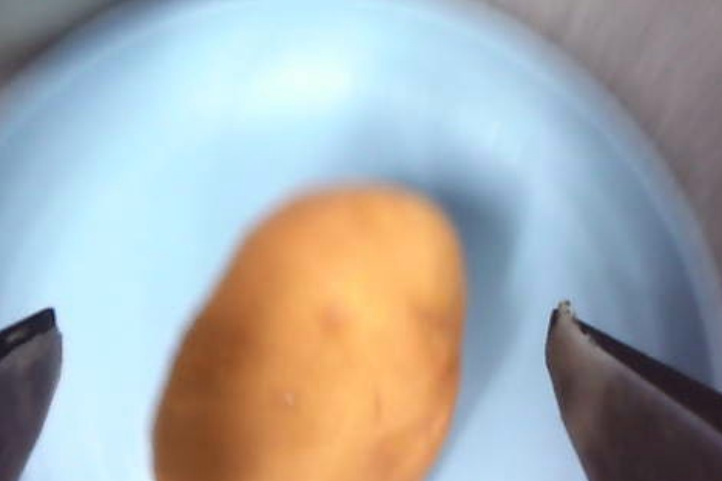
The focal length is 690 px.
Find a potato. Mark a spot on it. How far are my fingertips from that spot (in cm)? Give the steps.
Where the fingertips would meet: at (306, 327), depth: about 13.4 cm
Potato: at (318, 366), depth: about 13.0 cm
Forward = object depth - fingertip depth = 13.0 - 13.4 = -0.4 cm
Right of the fingertips: about 0.2 cm
Down from the fingertips: about 0.6 cm
Total distance = sqrt(forward^2 + right^2 + down^2) = sqrt((-0.4)^2 + 0.2^2 + 0.6^2) = 0.7 cm
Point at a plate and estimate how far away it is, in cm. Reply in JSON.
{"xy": [264, 104], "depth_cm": 19.8}
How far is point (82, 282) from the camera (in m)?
0.197
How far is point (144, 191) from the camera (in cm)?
19.9
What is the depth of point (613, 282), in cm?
17.7
